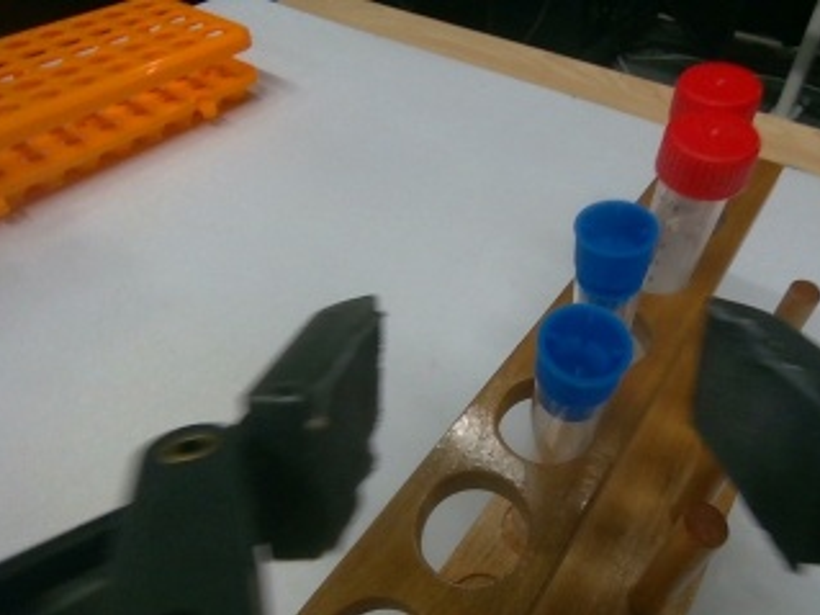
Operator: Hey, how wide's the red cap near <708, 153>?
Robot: approx. 2.0 cm
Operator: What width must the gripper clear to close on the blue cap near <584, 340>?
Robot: approx. 1.5 cm
